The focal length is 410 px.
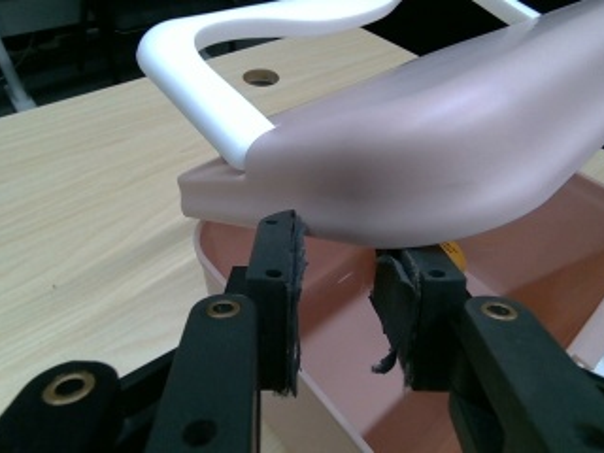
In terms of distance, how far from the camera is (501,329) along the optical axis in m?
0.064

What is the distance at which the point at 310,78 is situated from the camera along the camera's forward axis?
56.9 centimetres

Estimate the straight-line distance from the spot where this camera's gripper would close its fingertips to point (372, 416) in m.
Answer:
0.195

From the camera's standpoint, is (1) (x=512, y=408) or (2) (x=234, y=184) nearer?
(1) (x=512, y=408)

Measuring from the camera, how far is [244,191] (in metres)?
0.132

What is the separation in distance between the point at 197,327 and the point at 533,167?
0.245 ft

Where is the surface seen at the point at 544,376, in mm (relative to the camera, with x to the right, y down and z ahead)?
(32, 20, 54)

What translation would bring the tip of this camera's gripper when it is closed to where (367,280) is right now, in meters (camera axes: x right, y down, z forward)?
(0.043, 0.037, 0.224)

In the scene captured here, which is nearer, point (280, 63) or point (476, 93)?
point (476, 93)

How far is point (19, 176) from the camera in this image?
0.397 metres

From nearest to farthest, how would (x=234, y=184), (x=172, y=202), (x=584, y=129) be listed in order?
(x=584, y=129) → (x=234, y=184) → (x=172, y=202)

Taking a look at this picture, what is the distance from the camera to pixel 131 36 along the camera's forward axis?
1176 mm

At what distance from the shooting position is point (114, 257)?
1.111 ft

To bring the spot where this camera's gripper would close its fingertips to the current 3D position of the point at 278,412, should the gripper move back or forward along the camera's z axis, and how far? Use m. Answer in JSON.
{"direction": "forward", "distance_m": 0.103}

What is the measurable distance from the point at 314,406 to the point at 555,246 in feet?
0.711

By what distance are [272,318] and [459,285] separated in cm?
3.4

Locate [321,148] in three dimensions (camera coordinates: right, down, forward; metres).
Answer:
(0.004, -0.018, 0.092)

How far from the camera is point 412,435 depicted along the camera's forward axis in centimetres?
26.0

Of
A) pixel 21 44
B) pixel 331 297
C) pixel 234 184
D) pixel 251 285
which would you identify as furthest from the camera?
pixel 21 44

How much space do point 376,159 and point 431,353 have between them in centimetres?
3.9

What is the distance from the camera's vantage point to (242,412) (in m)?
0.049

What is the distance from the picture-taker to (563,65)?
97 mm

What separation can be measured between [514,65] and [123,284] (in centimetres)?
30.8

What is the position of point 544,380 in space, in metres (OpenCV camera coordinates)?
(0.032, 0.020, 0.053)

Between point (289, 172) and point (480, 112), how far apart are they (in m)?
0.045

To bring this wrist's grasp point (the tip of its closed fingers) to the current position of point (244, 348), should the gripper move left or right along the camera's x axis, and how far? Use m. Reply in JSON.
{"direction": "left", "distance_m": 0.018}

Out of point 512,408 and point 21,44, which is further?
point 21,44
